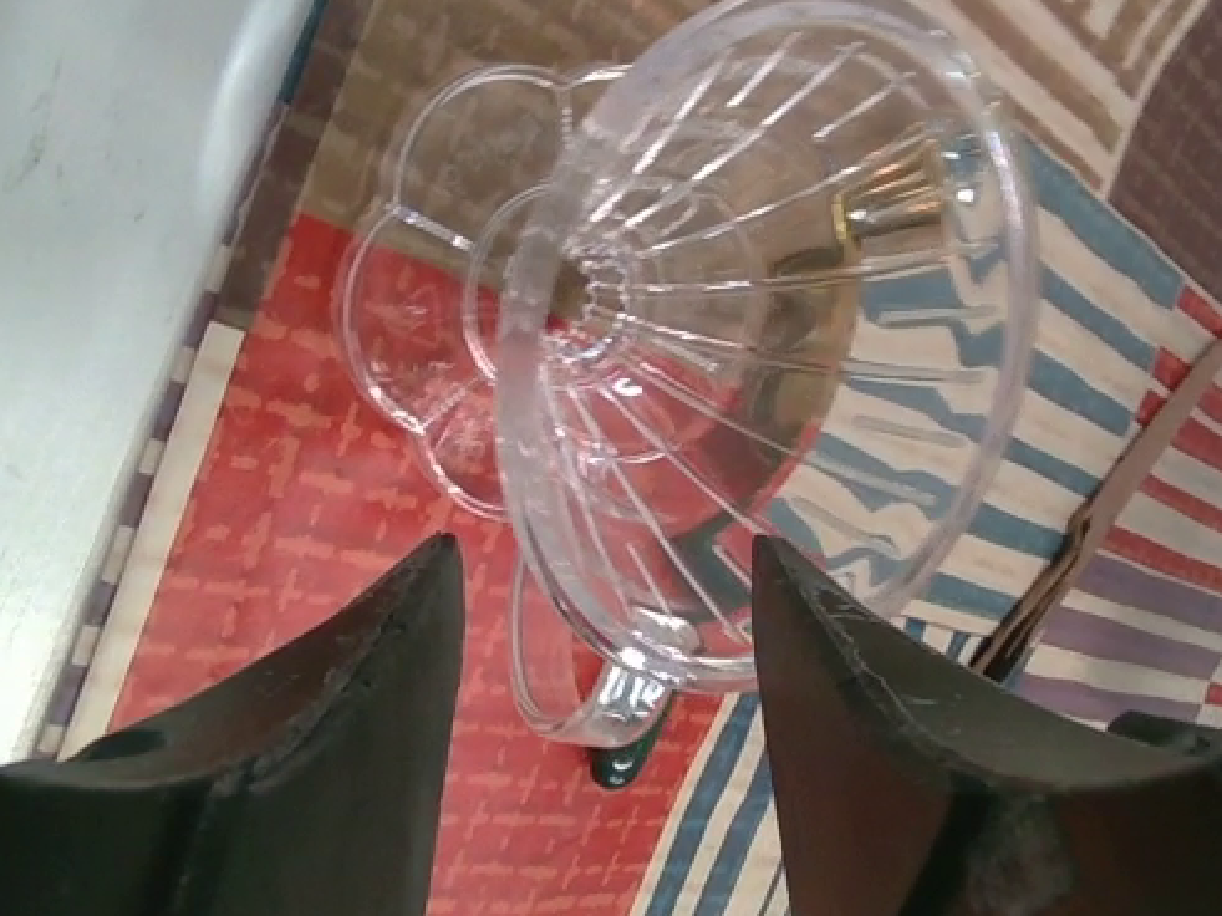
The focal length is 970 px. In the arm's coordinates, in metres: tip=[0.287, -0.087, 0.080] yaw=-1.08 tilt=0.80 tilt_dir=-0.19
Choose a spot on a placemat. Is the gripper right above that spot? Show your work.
Placemat: pixel (1205, 202)
Spot straight below the gripper: (430, 454)
Error right in the picture ≈ 0.301 m
Error up in the picture ≈ 0.042 m
Picture right, in the arm's axes = (cos(yaw), sin(yaw)) = (cos(-1.08), sin(-1.08)) = (0.471, -0.882)
Picture up, in the arm's axes = (-sin(yaw), cos(yaw)) = (0.882, 0.471)
Move = error right · picture right + error up · picture up = 0.301 · (0.471, -0.882) + 0.042 · (0.882, 0.471) = (0.179, -0.246) m
Goal = tip + move = (0.287, -0.087) + (0.179, -0.246) = (0.466, -0.333) m
Length of the move = √(0.179² + (-0.246)²) = 0.304 m
Lined up (within 0.02 m)? 0.304 ≥ 0.02, so no
